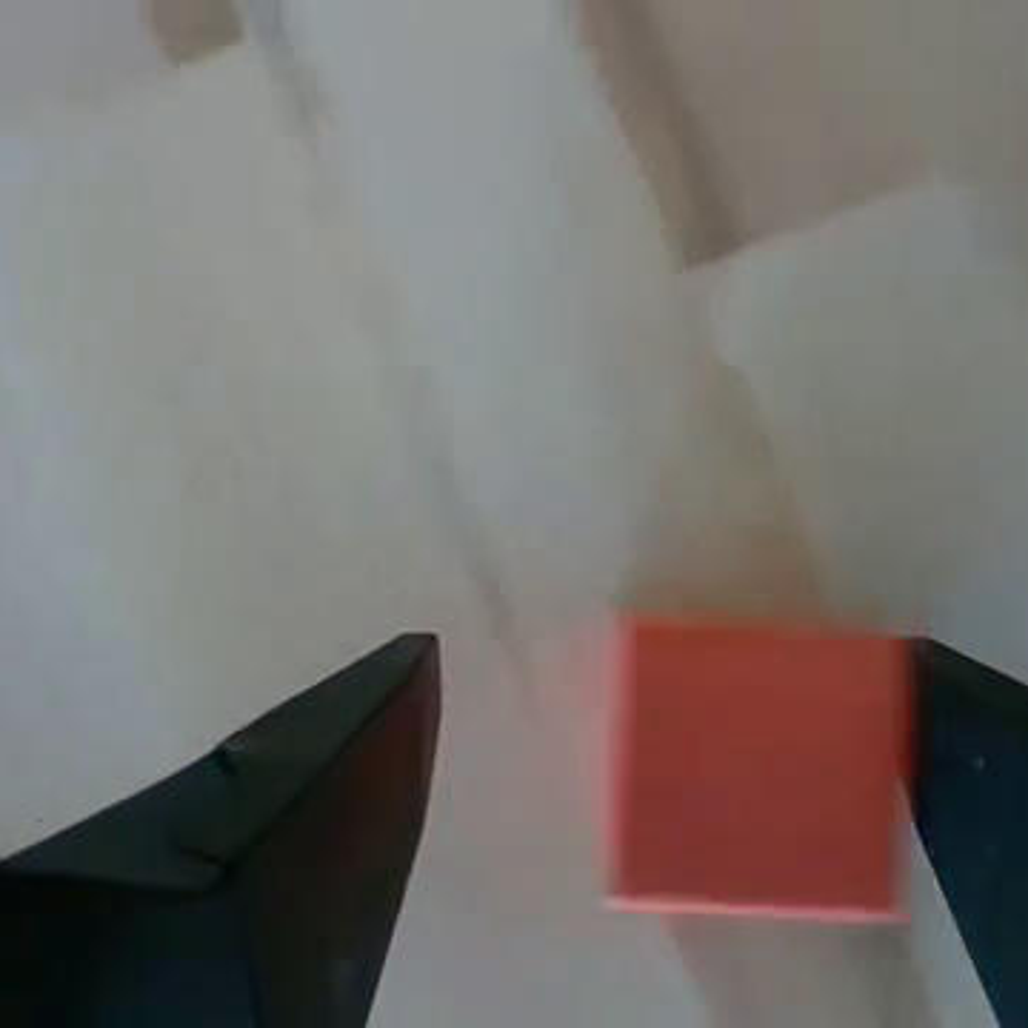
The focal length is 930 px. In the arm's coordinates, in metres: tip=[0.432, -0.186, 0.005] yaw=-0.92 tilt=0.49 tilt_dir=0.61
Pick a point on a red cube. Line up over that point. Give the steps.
Red cube: at (763, 769)
Where the gripper would land: (683, 684)
Offset right in the picture ≈ 0.006 m
Offset up in the picture ≈ -0.007 m
Picture right, in the arm's axes = (cos(yaw), sin(yaw)) = (cos(-0.92), sin(-0.92)) = (0.606, -0.796)
Picture up, in the arm's axes = (-sin(yaw), cos(yaw)) = (0.796, 0.606)
Move = offset right × picture right + offset up × picture up = 0.006 × (0.606, -0.796) + (-0.007) × (0.796, 0.606) = (-0.002, -0.009) m
Goal = tip + move = (0.432, -0.186) + (-0.002, -0.009) = (0.430, -0.195) m
Distance to move = √((-0.002)² + (-0.009)²) = 0.009 m
Already lined up (within 0.02 m)? 0.009 < 0.02, so yes
